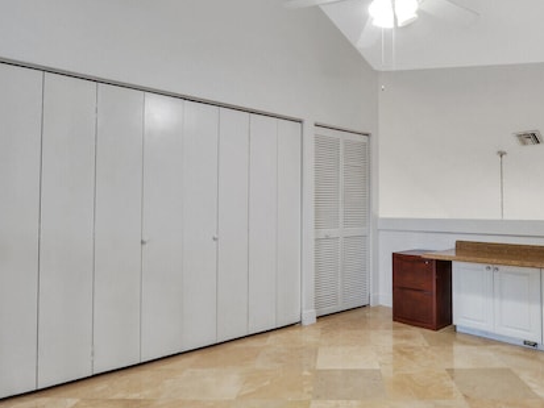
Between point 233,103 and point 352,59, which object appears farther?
point 352,59

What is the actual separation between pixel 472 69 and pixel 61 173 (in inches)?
151

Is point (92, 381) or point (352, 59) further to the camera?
point (352, 59)

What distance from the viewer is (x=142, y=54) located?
3.46 m

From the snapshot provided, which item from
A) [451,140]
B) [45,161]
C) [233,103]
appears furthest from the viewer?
[451,140]

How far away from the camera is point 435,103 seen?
15.4ft

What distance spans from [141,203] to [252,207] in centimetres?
106

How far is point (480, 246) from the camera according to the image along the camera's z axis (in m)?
4.01

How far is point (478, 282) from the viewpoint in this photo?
12.7 ft

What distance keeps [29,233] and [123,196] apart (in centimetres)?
64

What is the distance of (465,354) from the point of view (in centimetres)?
343

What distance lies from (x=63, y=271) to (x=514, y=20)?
4118 millimetres

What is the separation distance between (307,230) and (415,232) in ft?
4.56

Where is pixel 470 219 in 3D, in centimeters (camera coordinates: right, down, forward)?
(224, 17, 458)

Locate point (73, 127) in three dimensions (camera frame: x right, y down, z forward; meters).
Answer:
(-1.38, -0.55, 3.22)

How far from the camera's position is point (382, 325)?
436 cm

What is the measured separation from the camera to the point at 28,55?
300cm

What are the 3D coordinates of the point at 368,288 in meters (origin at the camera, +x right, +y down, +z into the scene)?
(1.21, 1.06, 5.25)

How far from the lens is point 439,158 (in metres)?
4.93

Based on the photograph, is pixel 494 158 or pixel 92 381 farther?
pixel 494 158

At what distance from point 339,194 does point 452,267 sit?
4.88ft

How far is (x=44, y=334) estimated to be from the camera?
10.3ft

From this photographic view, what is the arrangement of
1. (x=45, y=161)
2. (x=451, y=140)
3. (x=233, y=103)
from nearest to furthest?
1. (x=45, y=161)
2. (x=233, y=103)
3. (x=451, y=140)
